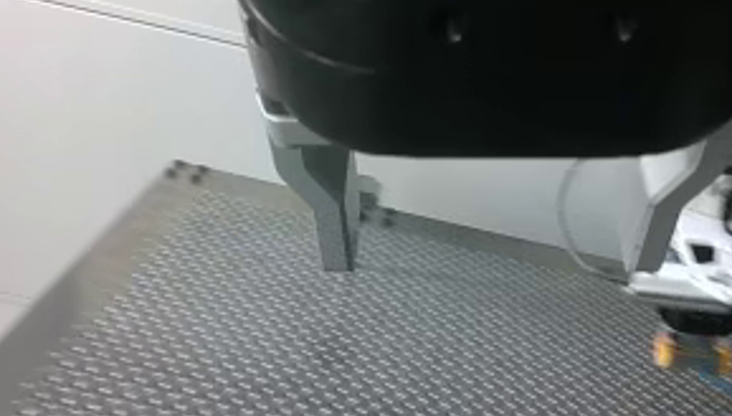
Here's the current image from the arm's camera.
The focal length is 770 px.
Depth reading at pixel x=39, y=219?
163 cm

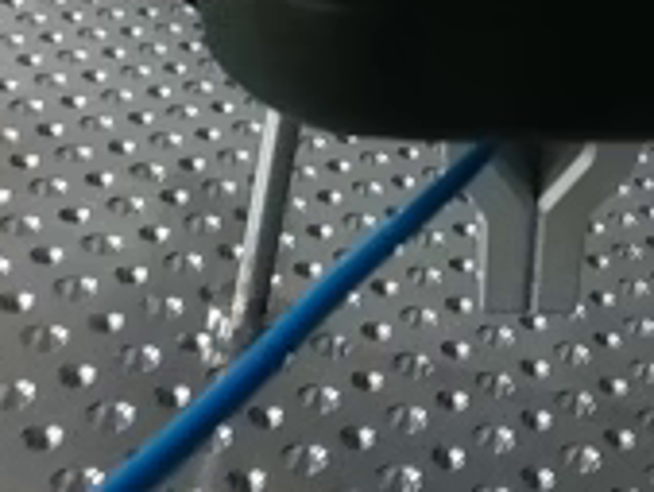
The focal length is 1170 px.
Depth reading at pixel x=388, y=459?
25 cm

